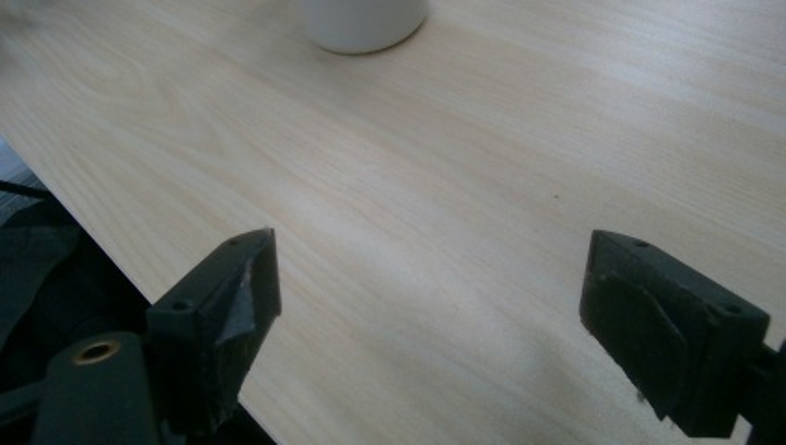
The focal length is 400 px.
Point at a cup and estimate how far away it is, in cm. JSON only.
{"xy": [353, 26], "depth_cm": 19.3}
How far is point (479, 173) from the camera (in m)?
0.158
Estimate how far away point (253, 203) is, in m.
0.165
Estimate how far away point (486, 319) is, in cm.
12.8
